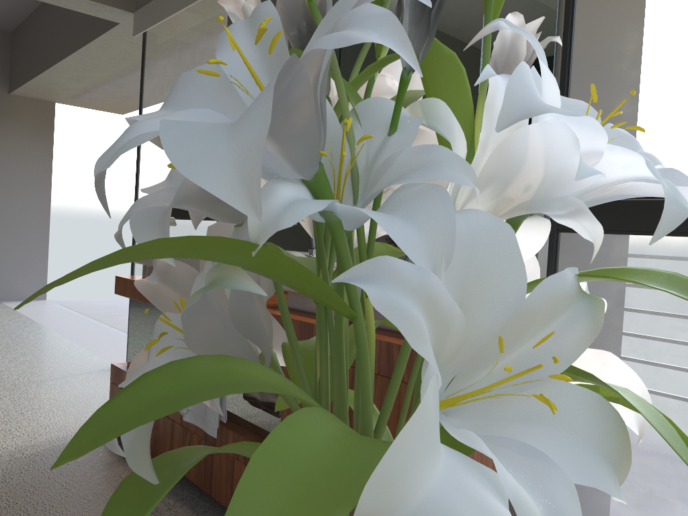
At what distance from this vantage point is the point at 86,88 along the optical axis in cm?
611

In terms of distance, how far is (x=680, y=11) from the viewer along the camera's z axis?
11.1ft

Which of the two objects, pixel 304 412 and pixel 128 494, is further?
pixel 128 494

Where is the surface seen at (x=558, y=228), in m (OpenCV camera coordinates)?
(0.57, -0.06, 1.59)

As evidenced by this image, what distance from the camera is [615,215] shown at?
1475 mm

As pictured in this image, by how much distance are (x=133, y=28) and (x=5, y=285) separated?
4.20 meters

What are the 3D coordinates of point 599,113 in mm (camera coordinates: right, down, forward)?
(185, -101, 431)

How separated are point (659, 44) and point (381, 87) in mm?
3550

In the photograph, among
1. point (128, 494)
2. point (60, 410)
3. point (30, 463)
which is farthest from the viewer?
point (60, 410)

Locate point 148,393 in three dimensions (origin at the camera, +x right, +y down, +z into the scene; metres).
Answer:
(-0.10, 0.08, 0.32)

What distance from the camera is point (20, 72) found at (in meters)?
6.24

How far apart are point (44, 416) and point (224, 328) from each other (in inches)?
114

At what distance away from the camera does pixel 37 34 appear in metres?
5.74

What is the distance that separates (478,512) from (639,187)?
26 centimetres

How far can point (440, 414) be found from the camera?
1.20 ft

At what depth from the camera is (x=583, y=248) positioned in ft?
18.6

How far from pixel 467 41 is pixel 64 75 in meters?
4.99

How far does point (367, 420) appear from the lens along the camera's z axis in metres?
0.41

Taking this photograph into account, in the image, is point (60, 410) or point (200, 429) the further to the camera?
point (60, 410)

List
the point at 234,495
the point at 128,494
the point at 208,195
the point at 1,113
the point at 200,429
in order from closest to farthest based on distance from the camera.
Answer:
the point at 234,495
the point at 128,494
the point at 208,195
the point at 200,429
the point at 1,113

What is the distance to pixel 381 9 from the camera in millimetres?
277

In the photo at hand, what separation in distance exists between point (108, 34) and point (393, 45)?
4.66 m

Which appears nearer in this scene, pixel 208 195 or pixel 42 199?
pixel 208 195
